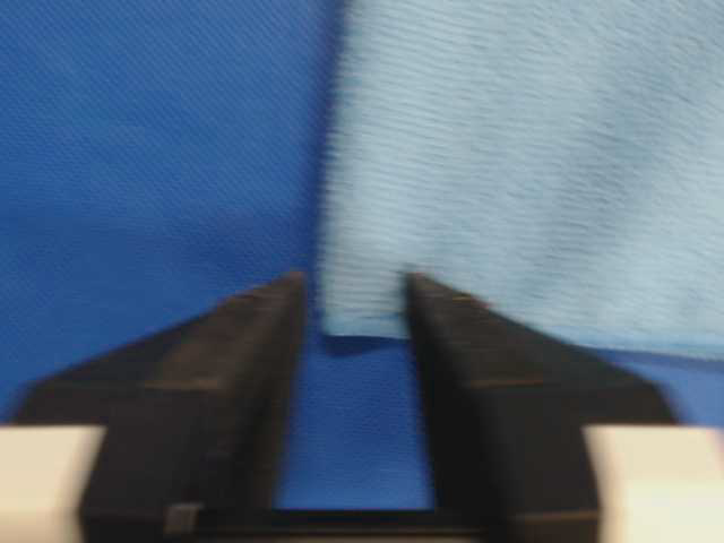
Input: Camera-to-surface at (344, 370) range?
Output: 16.6 cm.
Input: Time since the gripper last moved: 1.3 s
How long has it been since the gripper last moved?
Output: 1.3 s
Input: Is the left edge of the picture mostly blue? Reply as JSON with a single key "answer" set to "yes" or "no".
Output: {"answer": "yes"}
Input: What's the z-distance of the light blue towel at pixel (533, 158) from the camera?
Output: 15.1 cm.
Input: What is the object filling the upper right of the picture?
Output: a light blue cloth
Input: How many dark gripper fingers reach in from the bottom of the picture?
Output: There are two dark gripper fingers.
